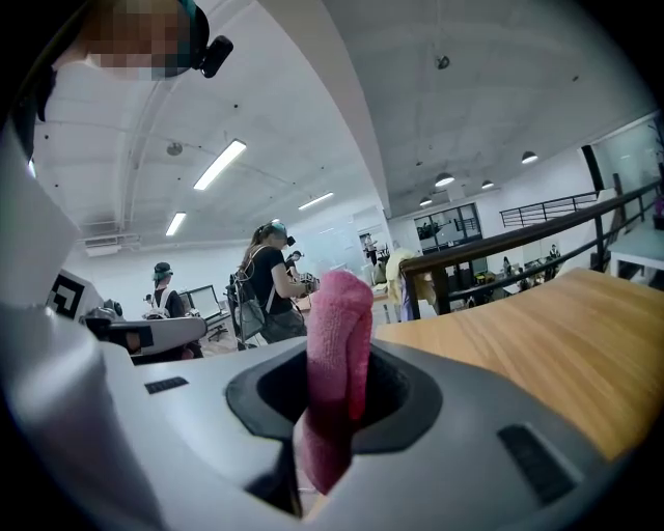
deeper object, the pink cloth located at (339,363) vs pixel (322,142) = Pixel (322,142)
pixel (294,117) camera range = 6.8 feet
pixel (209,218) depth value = 14.2 feet
